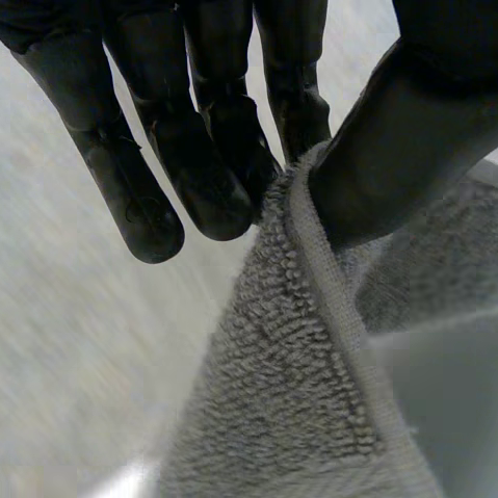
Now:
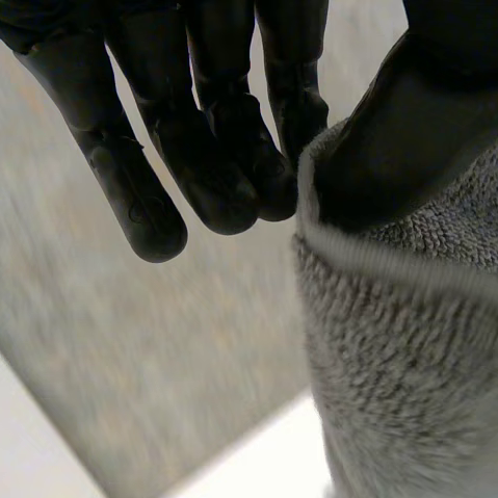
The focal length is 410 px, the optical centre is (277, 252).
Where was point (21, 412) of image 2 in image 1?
out of view
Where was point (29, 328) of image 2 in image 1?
out of view
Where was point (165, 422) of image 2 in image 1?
out of view
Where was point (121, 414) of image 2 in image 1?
out of view
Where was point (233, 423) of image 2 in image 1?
out of view
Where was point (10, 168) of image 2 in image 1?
out of view
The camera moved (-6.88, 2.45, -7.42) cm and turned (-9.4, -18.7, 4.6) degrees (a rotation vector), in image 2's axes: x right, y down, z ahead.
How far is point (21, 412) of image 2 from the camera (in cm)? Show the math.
In image 1: out of view, so can't triangulate
Depth by eye ~ 52.0 cm
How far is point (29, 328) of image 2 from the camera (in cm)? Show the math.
In image 1: out of view, so can't triangulate
Depth by eye ~ 55.7 cm
